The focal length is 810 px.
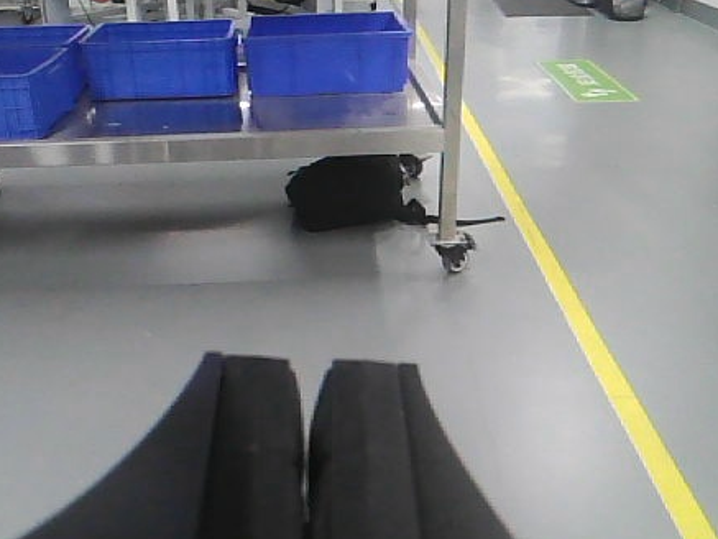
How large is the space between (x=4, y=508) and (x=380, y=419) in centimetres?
139.7

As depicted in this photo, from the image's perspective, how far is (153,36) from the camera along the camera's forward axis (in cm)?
229.5

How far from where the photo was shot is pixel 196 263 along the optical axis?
6.859 feet

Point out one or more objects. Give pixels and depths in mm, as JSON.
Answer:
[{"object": "black bag", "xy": [347, 189], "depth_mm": 2231}, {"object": "steel cart", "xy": [158, 150], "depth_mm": 1826}]

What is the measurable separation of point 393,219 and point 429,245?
17.1cm

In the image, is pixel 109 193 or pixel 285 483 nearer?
pixel 285 483

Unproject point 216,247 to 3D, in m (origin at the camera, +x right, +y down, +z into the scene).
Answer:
(-0.386, -0.060, 2.172)

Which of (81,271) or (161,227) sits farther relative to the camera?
(161,227)

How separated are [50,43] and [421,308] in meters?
1.33

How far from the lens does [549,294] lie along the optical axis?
6.450ft

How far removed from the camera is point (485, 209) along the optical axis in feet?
7.90

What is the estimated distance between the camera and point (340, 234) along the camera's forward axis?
2.24 meters

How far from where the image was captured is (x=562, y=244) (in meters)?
2.21

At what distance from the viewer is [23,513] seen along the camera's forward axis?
4.290 ft

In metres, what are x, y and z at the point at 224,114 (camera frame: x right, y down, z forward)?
(-0.338, -0.393, 2.014)

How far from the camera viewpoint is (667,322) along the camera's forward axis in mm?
1863

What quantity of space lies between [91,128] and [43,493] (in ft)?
3.00

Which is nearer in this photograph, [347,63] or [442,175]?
[442,175]
